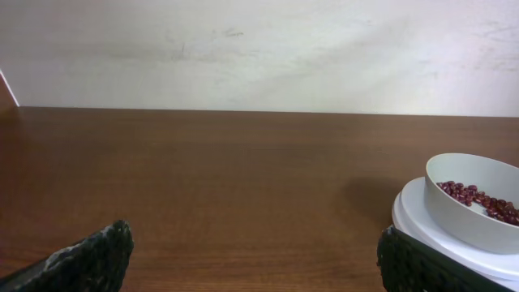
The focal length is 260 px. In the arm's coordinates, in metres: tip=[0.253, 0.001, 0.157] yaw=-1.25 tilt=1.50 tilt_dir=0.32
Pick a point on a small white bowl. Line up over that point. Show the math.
Small white bowl: pixel (491, 234)
Spot straight below the gripper: below the picture
Error right in the picture ≈ 0.205 m
Error up in the picture ≈ 0.095 m
Picture right, in the arm's axes = (cos(yaw), sin(yaw)) = (cos(-1.25), sin(-1.25)) = (0.315, -0.949)
Picture up, in the arm's axes = (-sin(yaw), cos(yaw)) = (0.949, 0.315)
Move = error right × picture right + error up × picture up = 0.205 × (0.315, -0.949) + 0.095 × (0.949, 0.315) = (0.155, -0.165) m
New position = tip + move = (0.253, 0.001) + (0.155, -0.165) = (0.408, -0.164) m
Distance to move = √(0.155² + (-0.165)²) = 0.226 m
Lined up to begin with (within 0.02 m)? 0.226 ≥ 0.02, so no
